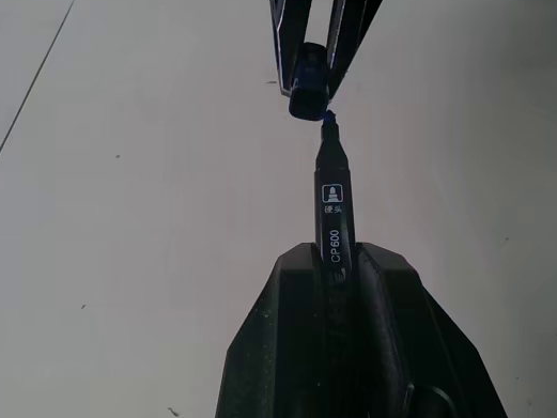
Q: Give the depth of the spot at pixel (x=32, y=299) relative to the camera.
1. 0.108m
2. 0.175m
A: 2
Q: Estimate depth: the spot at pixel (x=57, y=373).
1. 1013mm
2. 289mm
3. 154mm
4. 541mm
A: 3
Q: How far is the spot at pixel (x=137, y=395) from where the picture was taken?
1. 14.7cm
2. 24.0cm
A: 1
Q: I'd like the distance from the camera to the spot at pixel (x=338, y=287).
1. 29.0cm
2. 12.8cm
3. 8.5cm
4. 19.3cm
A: 3
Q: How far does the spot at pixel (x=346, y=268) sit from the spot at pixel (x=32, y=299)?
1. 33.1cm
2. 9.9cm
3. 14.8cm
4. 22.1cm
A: 3
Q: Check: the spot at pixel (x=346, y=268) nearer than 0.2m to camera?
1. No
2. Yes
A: 2
